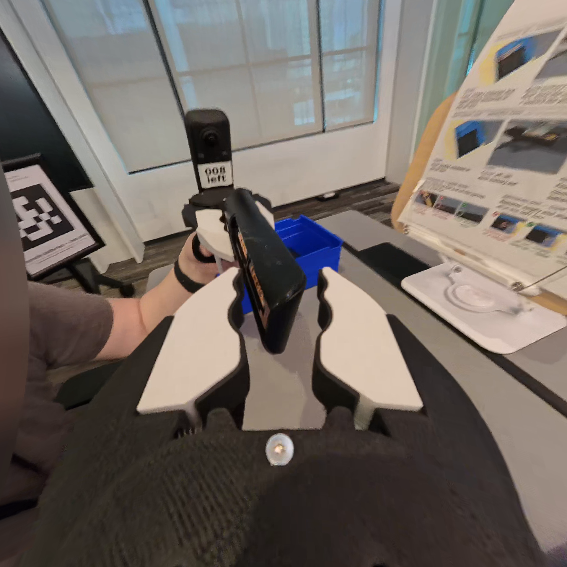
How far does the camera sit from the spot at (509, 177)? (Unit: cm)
31.8
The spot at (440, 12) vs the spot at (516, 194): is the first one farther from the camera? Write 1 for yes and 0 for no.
1
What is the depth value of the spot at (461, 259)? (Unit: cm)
35.8
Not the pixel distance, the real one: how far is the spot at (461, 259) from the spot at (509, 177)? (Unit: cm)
11.7
